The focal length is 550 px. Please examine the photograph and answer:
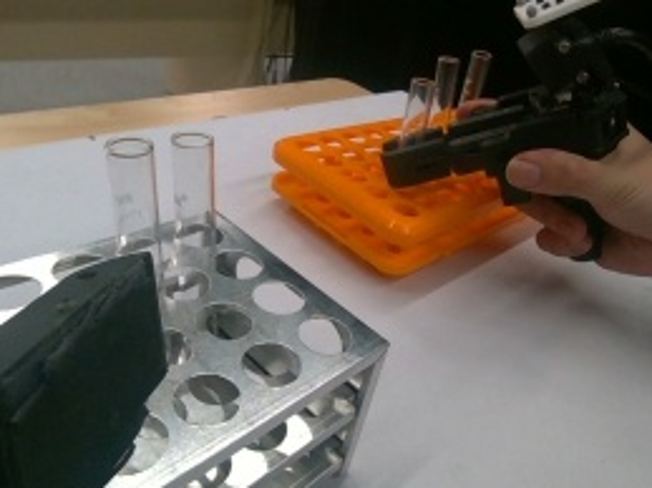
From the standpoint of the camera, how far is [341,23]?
4.843 feet

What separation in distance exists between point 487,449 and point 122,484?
174 mm

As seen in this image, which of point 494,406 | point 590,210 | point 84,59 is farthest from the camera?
point 84,59

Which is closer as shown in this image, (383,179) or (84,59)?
(383,179)

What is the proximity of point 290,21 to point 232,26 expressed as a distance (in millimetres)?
189

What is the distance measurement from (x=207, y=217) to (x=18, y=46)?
1.53 meters

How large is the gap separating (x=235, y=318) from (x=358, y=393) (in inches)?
2.08

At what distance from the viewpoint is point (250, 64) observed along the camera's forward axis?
192.7cm

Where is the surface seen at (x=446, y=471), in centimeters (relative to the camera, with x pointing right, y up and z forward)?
(5.3, -10.1, 23.4)

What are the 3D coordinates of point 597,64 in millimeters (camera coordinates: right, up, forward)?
(141, 94, 275)

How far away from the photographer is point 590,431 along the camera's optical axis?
0.27 meters

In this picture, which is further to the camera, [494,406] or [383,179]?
[383,179]

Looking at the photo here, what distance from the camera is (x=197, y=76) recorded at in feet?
6.05

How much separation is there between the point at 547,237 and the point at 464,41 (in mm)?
1053

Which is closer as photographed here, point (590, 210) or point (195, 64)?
point (590, 210)

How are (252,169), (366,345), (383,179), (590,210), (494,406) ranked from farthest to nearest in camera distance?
(252,169) → (383,179) → (590,210) → (494,406) → (366,345)

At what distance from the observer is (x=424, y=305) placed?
33.3cm

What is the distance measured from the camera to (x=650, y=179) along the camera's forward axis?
0.29 metres

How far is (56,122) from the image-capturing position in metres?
0.49

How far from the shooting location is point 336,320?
0.632 ft

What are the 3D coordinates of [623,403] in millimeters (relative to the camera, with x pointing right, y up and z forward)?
(165, -89, 287)

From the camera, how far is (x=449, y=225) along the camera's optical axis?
1.113ft

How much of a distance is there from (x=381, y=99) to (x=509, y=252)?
1.000ft
